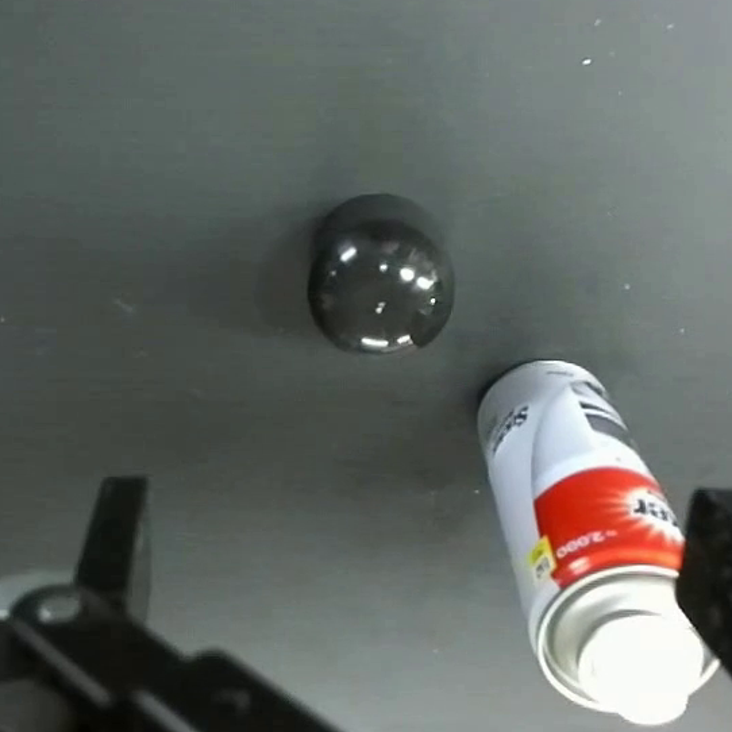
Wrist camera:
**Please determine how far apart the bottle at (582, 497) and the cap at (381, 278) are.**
99 mm

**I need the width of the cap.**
50 mm

